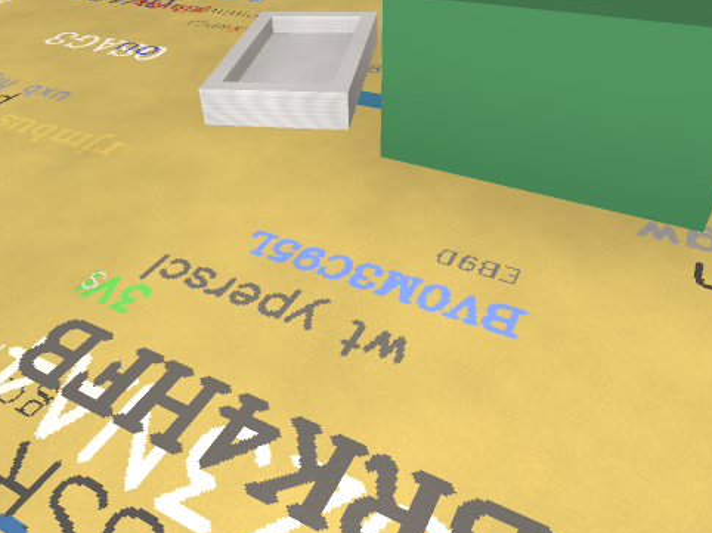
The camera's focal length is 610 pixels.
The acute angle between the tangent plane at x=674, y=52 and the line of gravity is 0°.
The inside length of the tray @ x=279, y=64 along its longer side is 3.2 inches.
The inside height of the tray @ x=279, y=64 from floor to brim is 0.3 inches.
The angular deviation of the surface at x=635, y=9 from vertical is 90°.
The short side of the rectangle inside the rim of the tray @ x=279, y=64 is 1.7 inches.
